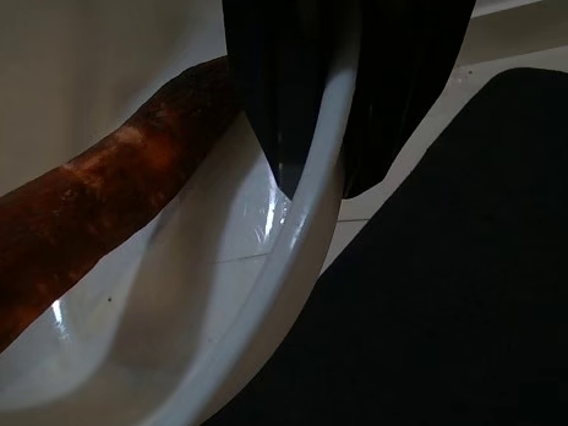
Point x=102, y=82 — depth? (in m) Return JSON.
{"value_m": 0.171}
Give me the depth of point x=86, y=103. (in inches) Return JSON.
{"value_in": 6.8}
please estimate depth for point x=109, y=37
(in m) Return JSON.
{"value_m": 0.165}
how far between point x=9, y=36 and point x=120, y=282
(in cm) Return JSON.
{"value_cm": 8.8}
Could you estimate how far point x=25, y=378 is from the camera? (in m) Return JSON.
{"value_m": 0.143}
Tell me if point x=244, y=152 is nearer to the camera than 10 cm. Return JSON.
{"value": false}
